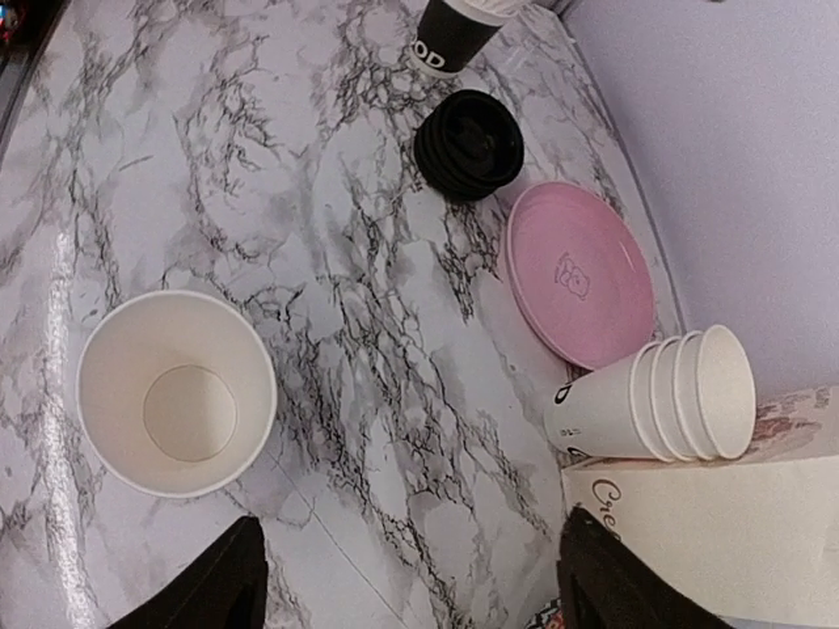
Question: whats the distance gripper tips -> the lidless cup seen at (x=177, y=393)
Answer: approx. 8.8 inches

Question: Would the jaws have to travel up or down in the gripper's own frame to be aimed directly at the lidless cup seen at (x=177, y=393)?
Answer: down

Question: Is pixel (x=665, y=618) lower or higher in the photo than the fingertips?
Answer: lower

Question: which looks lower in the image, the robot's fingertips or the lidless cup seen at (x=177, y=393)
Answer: the robot's fingertips

